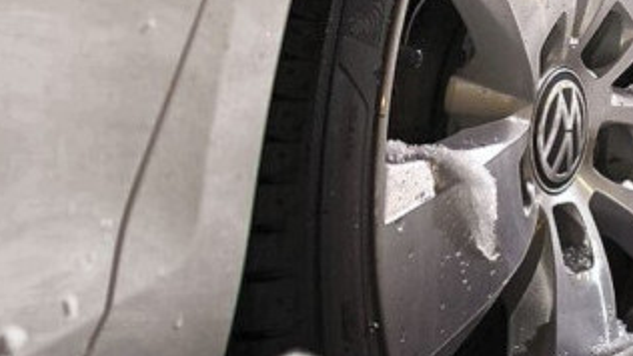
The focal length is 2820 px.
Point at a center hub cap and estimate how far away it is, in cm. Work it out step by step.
Location: (559, 129)
Edges: (553, 191), (563, 69)
Apparent size = √((563 - 553)² + (191 - 69)²) = 122 px
Actual size ≈ 7.1 cm
Distance = focal length × actual size / apparent size = 2820 × 7.1 / 122 = 164.1 cm
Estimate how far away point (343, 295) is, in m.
1.450
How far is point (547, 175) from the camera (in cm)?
161.9
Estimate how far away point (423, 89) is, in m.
1.602
